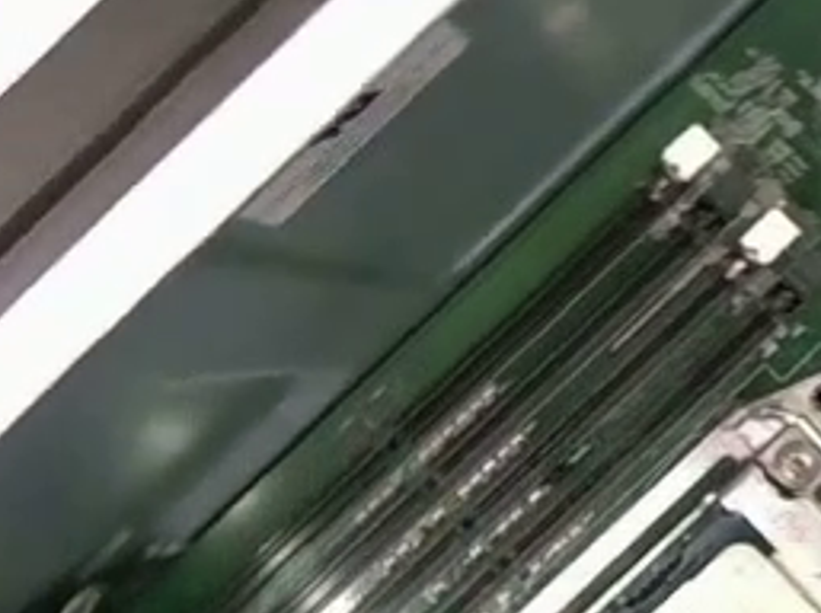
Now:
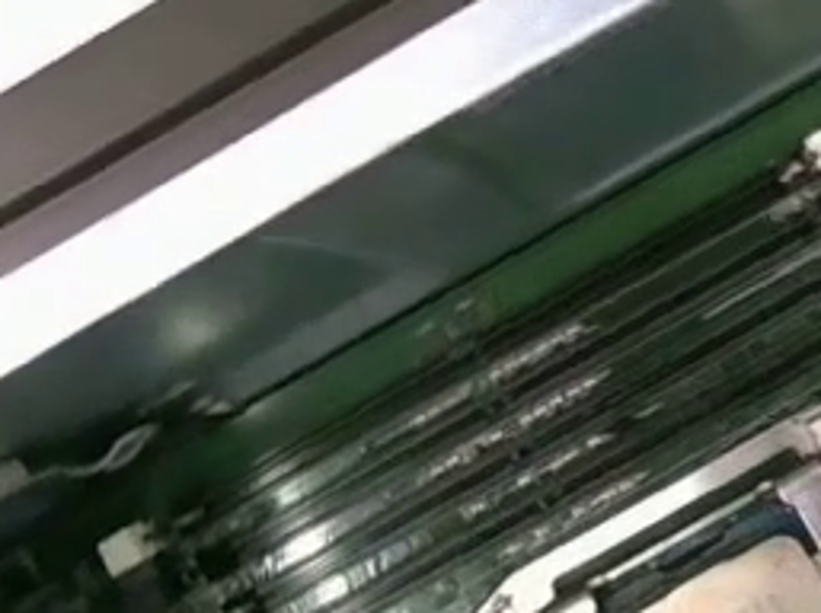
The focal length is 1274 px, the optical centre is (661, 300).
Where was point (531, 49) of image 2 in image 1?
[249, 173]
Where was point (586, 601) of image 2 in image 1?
out of view
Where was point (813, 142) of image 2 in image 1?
[670, 155]
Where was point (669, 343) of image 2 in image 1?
[583, 382]
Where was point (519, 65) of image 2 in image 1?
[240, 191]
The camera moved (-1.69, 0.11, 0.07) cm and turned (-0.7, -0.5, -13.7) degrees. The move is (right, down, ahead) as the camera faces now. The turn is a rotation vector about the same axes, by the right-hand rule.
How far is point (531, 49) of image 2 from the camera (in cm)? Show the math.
Match in image 1: (249, 173)
Lens distortion: small
With the camera's turn undone = (249, 173) rotated by (0.7, 0.5, 13.7) degrees = (304, 65)
Parallax in x = 304 − 531 = -227 px
Pixels from centre = 304 − 661 = -357 px
Depth = (focal length × move right − pixels from centre × move ahead) / parallax = (1274 × (-1.69) − (-357) × 0.07) / (-227) = (-2153.06 − (-24.99)) / (-227) = -2128.07 / (-227) = 9.4 cm
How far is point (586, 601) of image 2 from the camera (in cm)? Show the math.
Match in image 1: out of view, so can't triangulate
Estimated depth ≈ 23.3 cm
